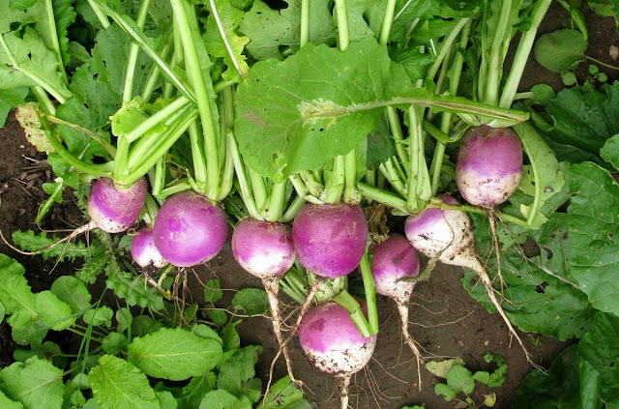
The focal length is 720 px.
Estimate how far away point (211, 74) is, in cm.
61.0
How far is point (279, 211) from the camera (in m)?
0.65
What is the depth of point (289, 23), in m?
0.59
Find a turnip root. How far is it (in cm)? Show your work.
Position in the image: (453, 248)
Edges: (424, 211), (532, 362)
Apparent size = sqrt((532 - 424)**2 + (362 - 211)**2) = 186 px
Real size ~ 17.4 cm
Distance from the camera = focal length * real size / apparent size = 720 * 17.4 / 186 = 67.4 cm
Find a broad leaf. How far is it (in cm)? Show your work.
Position in the image: (302, 96)
Edges: (240, 150), (387, 55)
Apparent size = sqrt((387 - 240)**2 + (150 - 55)**2) = 175 px
Real size ~ 13.4 cm
Distance from the camera = focal length * real size / apparent size = 720 * 13.4 / 175 = 55.1 cm
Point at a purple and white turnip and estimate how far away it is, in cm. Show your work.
Position in the image: (190, 229)
Edges: (165, 259), (211, 202)
Apparent size = sqrt((211 - 165)**2 + (259 - 202)**2) = 73 px
Real size ~ 6.7 cm
Distance from the camera = focal length * real size / apparent size = 720 * 6.7 / 73 = 66.1 cm
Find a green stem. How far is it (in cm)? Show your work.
Position in the image: (427, 102)
Edges: (305, 112), (527, 112)
Apparent size = 527 - 305 = 222 px
Real size ~ 17.3 cm
Distance from the camera = focal length * real size / apparent size = 720 * 17.3 / 222 = 56.1 cm
